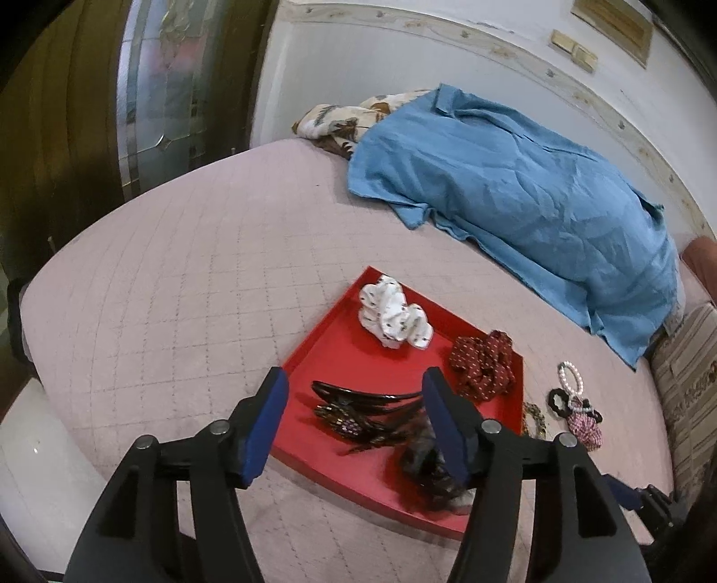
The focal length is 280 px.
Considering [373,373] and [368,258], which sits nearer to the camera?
[373,373]

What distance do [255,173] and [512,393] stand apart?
0.597 metres

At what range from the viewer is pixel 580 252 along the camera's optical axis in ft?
1.522

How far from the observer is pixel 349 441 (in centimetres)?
20.6

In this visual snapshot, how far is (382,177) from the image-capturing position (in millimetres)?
560

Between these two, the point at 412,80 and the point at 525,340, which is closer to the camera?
the point at 525,340

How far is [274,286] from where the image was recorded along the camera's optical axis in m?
0.311

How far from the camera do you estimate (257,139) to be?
3.162ft

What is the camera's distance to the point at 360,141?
1.855 feet

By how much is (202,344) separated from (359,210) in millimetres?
377

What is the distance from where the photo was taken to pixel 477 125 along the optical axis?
1.979 ft

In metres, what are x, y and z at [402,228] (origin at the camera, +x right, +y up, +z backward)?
(0.086, 0.136, -0.503)

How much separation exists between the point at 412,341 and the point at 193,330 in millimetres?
219

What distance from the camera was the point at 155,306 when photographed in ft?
0.784

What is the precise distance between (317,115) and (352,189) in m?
0.396

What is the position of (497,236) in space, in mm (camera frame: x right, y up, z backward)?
(314, 143, -545)

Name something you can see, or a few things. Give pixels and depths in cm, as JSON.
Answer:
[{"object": "red tray", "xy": [323, 345], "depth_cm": 26.8}, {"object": "blue shirt", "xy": [515, 197], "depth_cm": 49.0}, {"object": "pink quilted bed", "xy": [179, 278], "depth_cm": 27.6}, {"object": "dark red scrunchie", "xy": [484, 366], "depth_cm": 27.7}, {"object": "beaded clip", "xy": [340, 422], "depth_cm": 19.8}, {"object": "white dotted scrunchie", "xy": [395, 318], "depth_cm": 26.6}]

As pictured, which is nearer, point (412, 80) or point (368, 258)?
point (368, 258)
